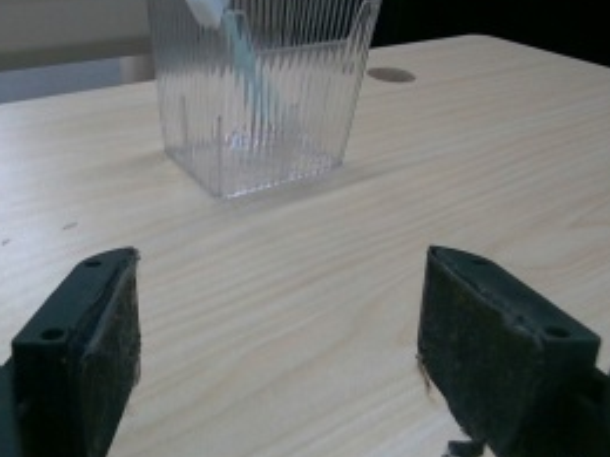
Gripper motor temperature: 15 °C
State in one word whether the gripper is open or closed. Open
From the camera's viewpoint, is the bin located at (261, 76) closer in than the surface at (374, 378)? No
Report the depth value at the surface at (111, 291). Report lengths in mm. Approx. 82 mm
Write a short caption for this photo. Clear ribbed container on a wooden table
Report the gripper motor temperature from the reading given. 15 °C
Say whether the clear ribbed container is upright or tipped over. Upright
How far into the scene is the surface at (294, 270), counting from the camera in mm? Approx. 251 mm
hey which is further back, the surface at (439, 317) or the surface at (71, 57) The surface at (71, 57)
